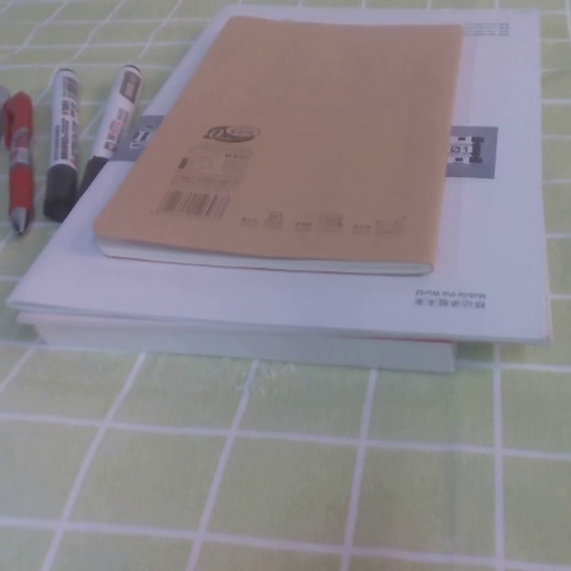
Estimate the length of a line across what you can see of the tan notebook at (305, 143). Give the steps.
Actual size ≈ 14.3 cm
Opposite edges: (153, 136), (448, 151)
Apparent size = sqrt((448 - 153)^2 + (151 - 136)^2) = 295 px
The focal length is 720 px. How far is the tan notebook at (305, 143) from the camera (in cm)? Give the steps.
Depth = focal length * actual size / apparent size = 720 * 14.3 / 295 = 34.9 cm
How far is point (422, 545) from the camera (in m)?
0.226
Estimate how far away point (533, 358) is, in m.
0.277
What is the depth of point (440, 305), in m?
0.273
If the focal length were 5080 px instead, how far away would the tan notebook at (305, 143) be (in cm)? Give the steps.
Depth = focal length * actual size / apparent size = 5080 * 14.3 / 295 = 246.3 cm
